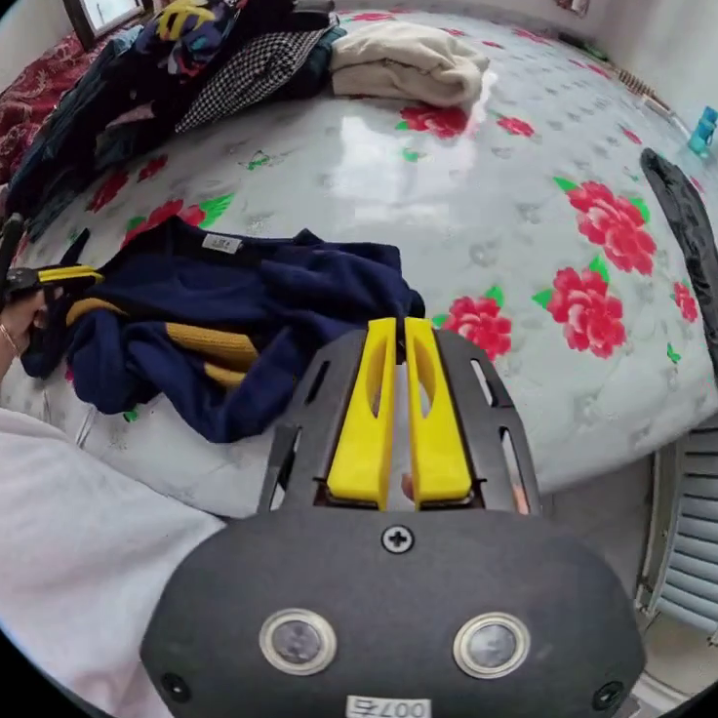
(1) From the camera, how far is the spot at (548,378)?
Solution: 264 millimeters.
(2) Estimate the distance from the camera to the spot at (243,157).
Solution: 383 millimeters.
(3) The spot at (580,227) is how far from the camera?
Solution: 302 millimeters.
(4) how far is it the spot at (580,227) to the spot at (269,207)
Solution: 479 millimeters.
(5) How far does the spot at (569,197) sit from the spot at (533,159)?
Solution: 99 millimeters.
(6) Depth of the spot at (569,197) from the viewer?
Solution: 315 millimeters.
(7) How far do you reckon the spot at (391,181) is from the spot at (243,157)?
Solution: 280 millimeters.
